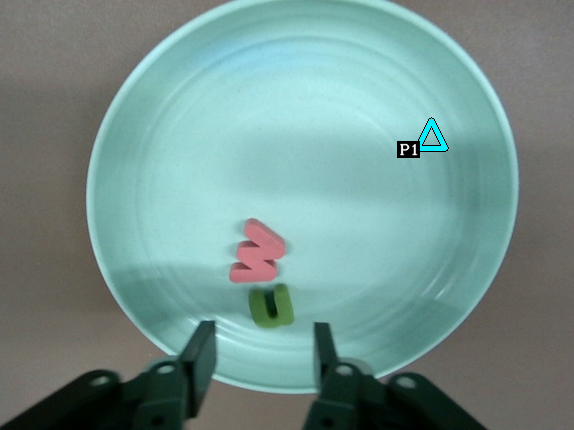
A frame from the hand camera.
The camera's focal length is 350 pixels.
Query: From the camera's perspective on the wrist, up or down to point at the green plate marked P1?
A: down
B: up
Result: B
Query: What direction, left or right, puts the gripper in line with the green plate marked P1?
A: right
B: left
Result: A
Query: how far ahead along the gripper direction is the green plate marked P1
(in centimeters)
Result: 1.2 centimetres
